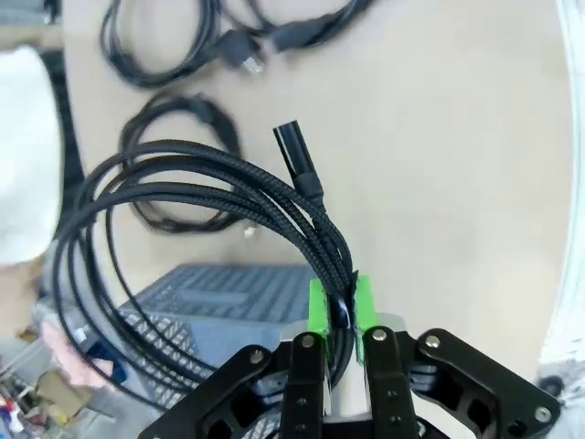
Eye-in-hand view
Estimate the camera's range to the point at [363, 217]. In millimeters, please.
329 millimeters, roughly.
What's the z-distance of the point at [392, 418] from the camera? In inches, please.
The camera is 2.8 inches from the point at [392, 418].
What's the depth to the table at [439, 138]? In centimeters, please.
Roughly 28.3 centimeters from the viewpoint.
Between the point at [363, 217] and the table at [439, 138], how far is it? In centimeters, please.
It comes to 10.9 centimeters.
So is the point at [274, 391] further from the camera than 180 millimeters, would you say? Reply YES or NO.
NO
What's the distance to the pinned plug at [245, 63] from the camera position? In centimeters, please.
I'd say 27.4 centimeters.
